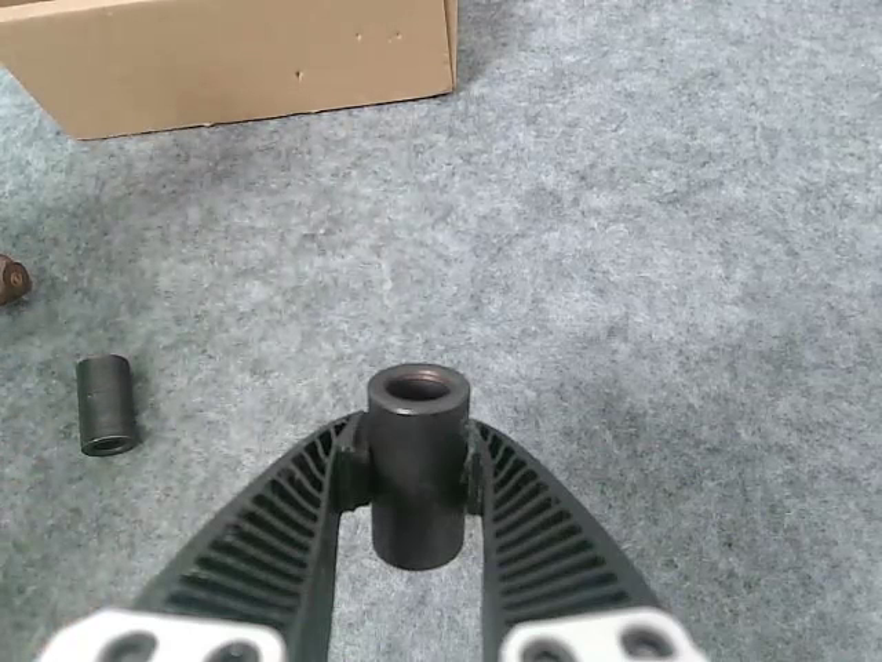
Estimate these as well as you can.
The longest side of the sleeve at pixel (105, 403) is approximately 3.6cm.
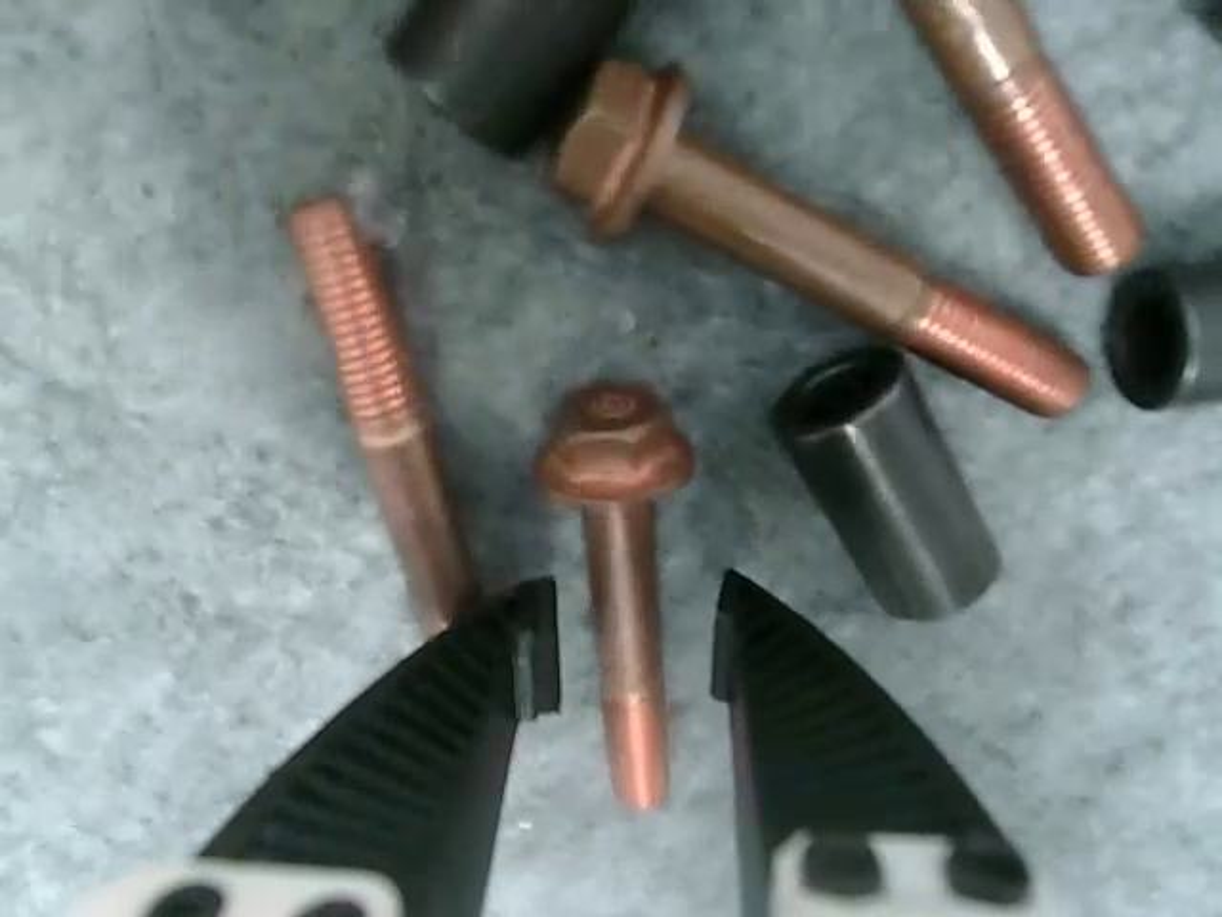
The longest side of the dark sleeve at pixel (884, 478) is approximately 3.6cm.
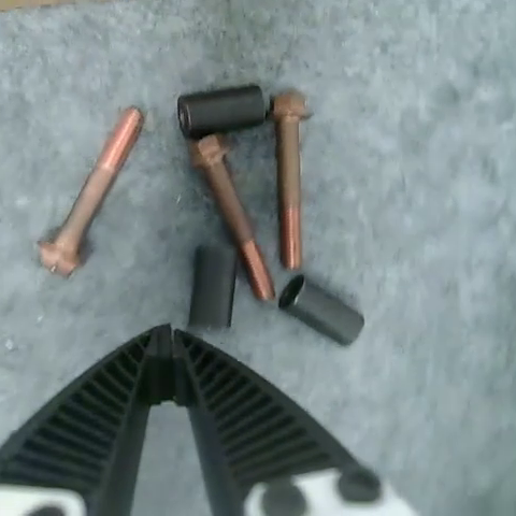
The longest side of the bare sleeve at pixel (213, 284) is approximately 3.2cm.
